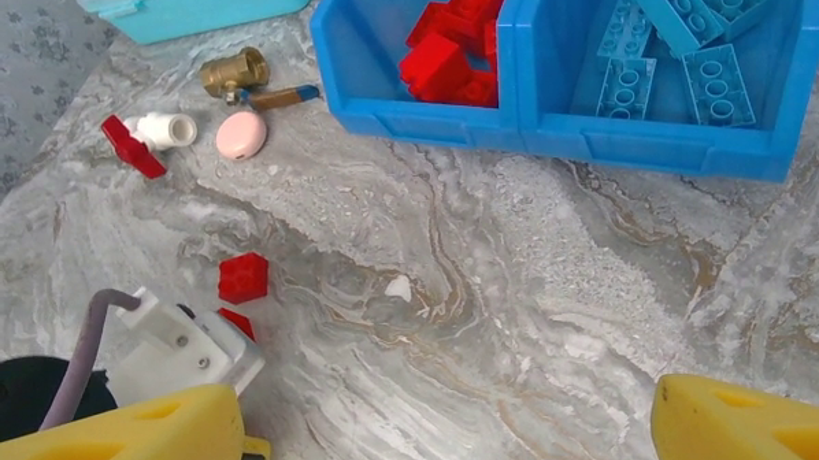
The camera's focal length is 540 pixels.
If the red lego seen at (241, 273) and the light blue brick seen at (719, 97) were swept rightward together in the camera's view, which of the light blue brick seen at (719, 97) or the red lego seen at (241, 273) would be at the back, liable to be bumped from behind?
the red lego
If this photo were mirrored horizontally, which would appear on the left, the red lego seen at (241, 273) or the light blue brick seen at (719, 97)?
the light blue brick
